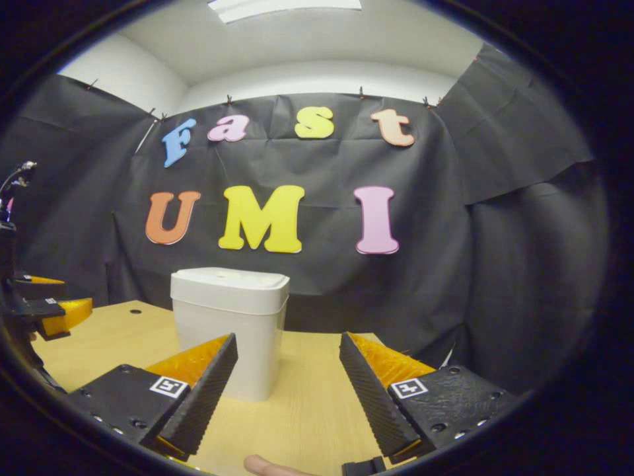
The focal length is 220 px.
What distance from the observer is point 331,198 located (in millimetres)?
840

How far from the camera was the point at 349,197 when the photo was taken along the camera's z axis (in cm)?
83.2

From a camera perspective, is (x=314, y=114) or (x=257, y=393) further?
(x=314, y=114)

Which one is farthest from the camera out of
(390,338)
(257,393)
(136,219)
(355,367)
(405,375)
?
(136,219)

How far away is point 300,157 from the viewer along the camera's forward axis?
88.1 centimetres

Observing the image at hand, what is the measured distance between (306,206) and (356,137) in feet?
1.50

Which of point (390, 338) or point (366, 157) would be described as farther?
point (366, 157)

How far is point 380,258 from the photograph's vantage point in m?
0.77

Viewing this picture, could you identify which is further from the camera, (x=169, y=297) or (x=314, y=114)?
(x=314, y=114)

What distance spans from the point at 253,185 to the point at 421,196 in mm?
718

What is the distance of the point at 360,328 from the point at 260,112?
1.30 m

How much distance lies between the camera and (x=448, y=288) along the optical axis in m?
0.72

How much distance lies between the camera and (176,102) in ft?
3.36

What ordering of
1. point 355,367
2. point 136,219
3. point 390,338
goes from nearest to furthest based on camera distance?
point 355,367 → point 390,338 → point 136,219

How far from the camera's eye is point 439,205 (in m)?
0.78

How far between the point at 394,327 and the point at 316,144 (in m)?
0.96

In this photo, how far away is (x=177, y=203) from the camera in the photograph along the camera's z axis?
85.3 centimetres

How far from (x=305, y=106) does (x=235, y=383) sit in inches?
50.72

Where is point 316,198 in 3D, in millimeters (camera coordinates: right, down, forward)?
(1, -183, 843)

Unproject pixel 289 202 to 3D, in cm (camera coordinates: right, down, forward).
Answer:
(-10.9, -16.4, 84.6)

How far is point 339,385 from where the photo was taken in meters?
0.39

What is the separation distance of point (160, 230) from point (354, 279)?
924 millimetres

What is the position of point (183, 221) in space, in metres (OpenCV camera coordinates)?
(-0.616, -0.092, 0.837)
